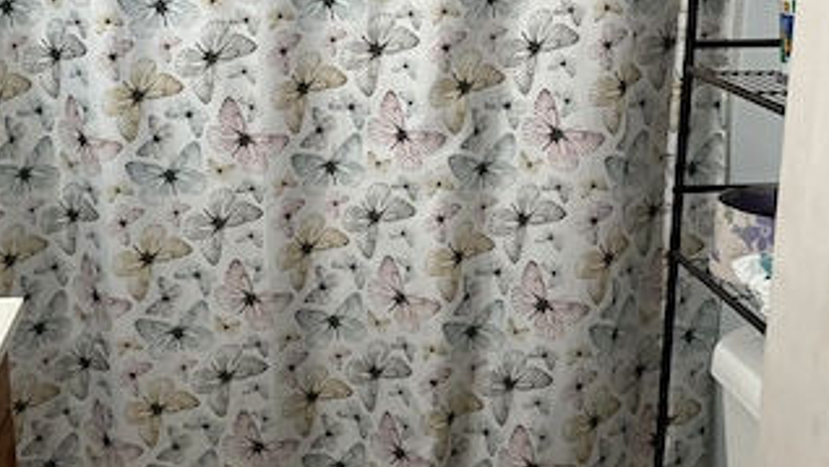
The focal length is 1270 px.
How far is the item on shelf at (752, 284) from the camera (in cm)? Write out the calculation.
Edges: (760, 253), (763, 316)
Physical span ≈ 8.7 cm
Span in pixels = √((763 - 760)² + (316 - 253)²) = 63 px
Distance from the camera = focal length · physical span / span in pixels = 1270 · 8.7 / 63 = 175.4 cm
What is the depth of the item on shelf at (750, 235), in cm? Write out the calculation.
Edges: (768, 183), (768, 277)
Physical span ≈ 13.5 cm
Span in pixels = 277 - 183 = 94 px
Distance from the camera = focal length · physical span / span in pixels = 1270 · 13.5 / 94 = 182.4 cm
